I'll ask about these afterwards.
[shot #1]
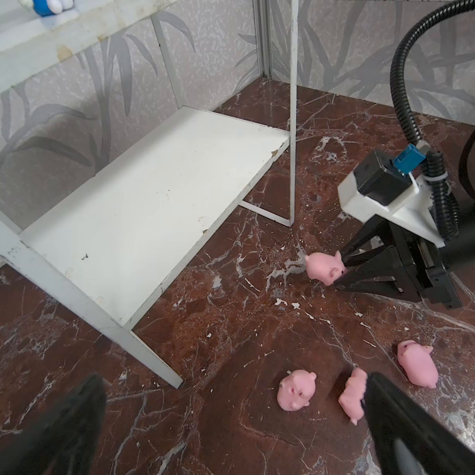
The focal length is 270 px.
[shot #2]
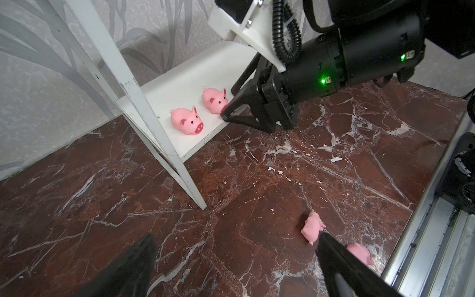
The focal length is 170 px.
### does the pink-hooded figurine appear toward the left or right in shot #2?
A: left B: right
B

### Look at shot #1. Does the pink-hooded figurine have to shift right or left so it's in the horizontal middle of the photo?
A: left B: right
A

